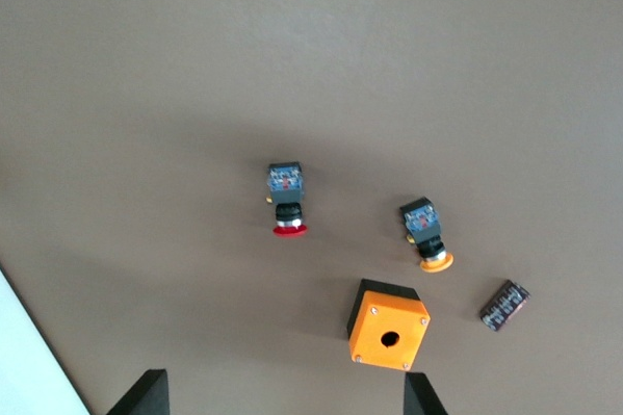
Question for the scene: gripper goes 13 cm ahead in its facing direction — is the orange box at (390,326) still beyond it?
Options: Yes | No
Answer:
Yes
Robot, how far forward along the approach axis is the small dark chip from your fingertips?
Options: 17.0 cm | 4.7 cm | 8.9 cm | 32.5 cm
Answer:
32.5 cm
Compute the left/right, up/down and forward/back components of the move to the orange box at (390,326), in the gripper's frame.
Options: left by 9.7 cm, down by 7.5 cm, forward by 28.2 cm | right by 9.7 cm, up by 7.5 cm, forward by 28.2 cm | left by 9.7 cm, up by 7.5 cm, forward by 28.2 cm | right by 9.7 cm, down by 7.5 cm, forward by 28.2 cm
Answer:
right by 9.7 cm, down by 7.5 cm, forward by 28.2 cm
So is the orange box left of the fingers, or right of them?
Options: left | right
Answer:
right
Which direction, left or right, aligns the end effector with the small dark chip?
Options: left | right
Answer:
right
